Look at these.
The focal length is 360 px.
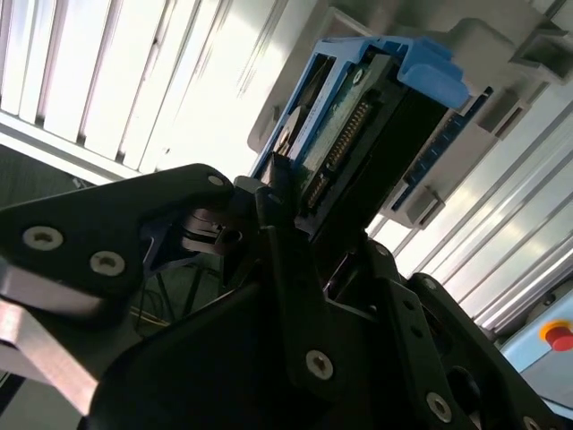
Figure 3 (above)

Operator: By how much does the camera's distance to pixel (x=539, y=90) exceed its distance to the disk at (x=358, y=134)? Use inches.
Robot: 8.4 in behind.
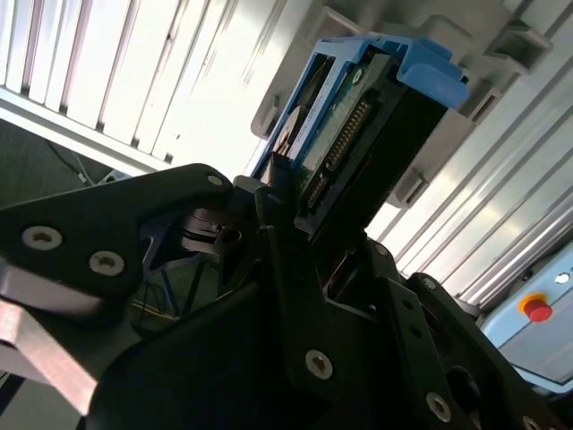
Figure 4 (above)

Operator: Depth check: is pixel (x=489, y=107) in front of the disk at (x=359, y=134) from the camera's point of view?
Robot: Nope
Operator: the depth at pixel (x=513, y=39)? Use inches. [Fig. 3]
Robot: 11.7 in or so.
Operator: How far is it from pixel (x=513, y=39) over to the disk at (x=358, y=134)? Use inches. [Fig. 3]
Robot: Looks like 11.1 in.
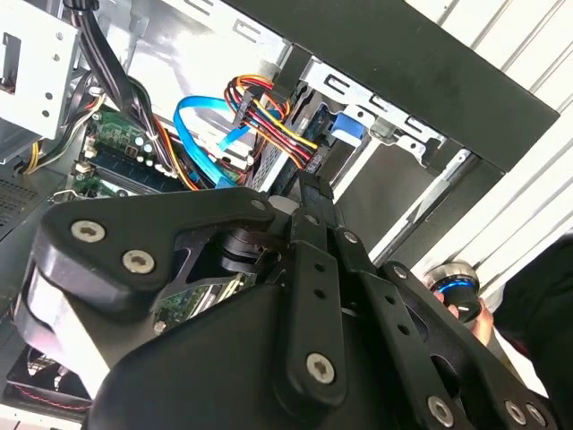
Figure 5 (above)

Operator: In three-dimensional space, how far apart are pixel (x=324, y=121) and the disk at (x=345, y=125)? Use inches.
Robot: I get 0.6 in.
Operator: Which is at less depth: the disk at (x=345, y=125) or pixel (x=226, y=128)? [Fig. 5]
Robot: The disk at (x=345, y=125), it seems.
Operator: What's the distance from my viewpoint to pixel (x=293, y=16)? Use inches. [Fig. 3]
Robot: It's about 11.7 in away.
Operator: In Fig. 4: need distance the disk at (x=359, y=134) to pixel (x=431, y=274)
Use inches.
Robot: It comes to 17.1 in.
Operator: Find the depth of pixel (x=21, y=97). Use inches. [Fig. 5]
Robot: About 6.8 in from the camera.
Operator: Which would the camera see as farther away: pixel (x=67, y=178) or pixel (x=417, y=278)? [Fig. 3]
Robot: Looks like pixel (x=67, y=178).
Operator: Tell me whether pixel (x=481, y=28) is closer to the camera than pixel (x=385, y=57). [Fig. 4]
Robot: Nope
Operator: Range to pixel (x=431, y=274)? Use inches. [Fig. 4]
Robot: The depth is 19.4 in.
